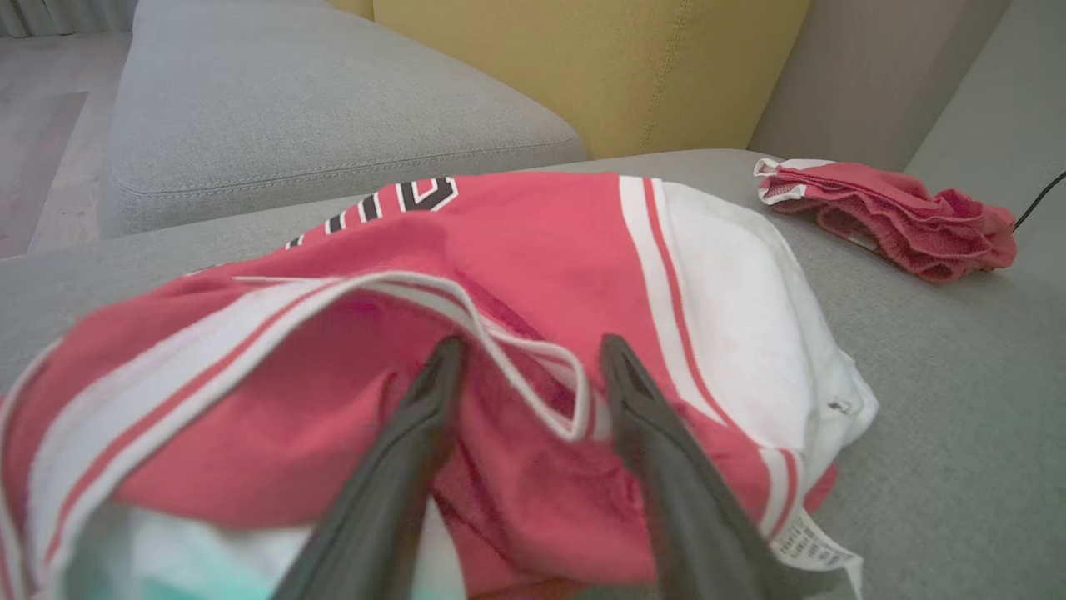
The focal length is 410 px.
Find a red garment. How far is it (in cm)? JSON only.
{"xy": [942, 234], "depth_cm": 24.6}
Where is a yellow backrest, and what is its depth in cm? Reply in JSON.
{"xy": [653, 69], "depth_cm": 52.1}
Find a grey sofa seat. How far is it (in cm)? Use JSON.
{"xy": [286, 107], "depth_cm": 40.1}
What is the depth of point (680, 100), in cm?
54.2
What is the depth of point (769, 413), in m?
0.11
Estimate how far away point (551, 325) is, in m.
0.11
